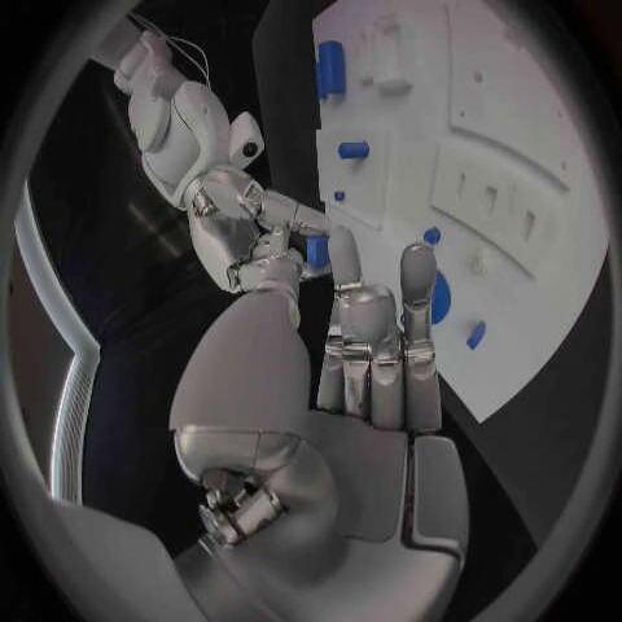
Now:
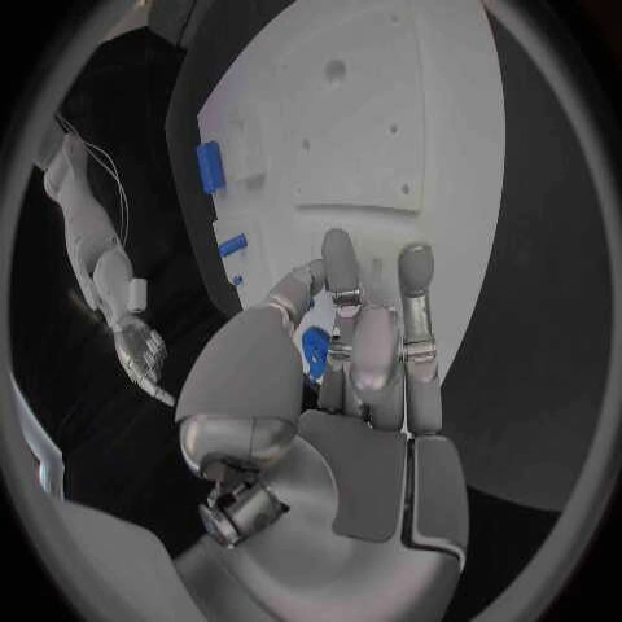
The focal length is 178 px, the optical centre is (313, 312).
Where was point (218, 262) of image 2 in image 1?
[311, 174]
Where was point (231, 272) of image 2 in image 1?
[331, 186]
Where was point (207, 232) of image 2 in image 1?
[304, 140]
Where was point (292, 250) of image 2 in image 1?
[432, 175]
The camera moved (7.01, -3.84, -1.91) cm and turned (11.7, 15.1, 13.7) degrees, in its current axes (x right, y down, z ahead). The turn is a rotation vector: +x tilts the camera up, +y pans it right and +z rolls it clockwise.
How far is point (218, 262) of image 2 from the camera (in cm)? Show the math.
In image 1: (311, 174)
Lens distortion: too large to triangulate
Estimated depth ≈ 32.6 cm
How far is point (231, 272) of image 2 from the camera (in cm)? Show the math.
In image 1: (331, 186)
Lens distortion: too large to triangulate
Estimated depth ≈ 28.1 cm
